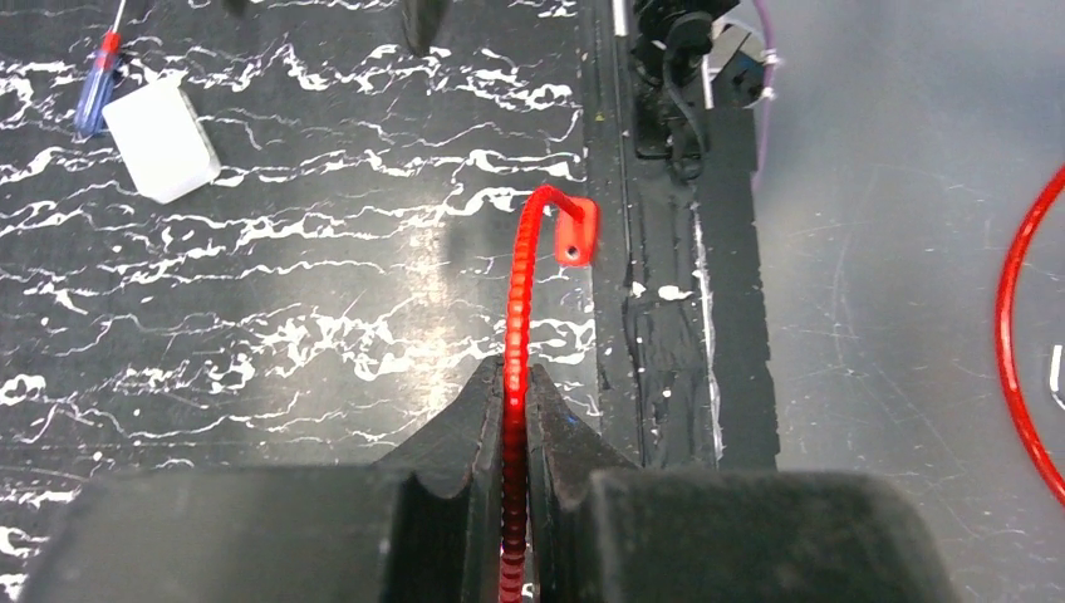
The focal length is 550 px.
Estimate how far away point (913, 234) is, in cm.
50.1
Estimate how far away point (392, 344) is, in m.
0.488
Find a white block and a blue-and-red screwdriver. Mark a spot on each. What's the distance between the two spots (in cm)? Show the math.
White block: at (157, 132), depth ≈ 49.7 cm
Blue-and-red screwdriver: at (98, 88), depth ≈ 51.6 cm
Gap in the image plane ≈ 8.6 cm
Depth gap = 51.6 - 49.7 = 1.9 cm
Total distance = √(gap in the image plane² + depth gap²) = √(8.6² + 1.9²) = 8.8 cm
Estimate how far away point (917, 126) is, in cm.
51.9
